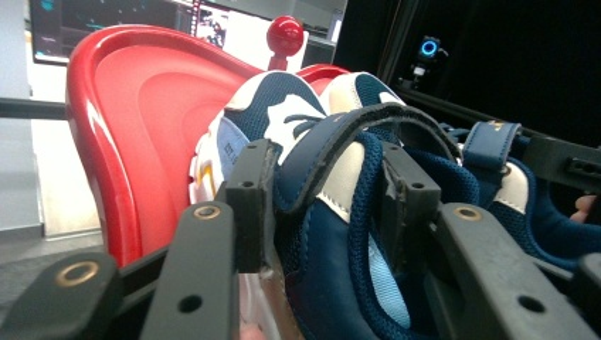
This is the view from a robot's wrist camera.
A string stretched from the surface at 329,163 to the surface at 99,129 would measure 12.4 centimetres.
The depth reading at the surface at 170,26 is 142.3 centimetres.
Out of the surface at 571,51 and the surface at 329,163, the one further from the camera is the surface at 571,51.
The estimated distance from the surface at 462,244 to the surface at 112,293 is 7.0 centimetres.
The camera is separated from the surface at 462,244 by 6.4 centimetres.
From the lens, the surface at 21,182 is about 125.4 centimetres away.
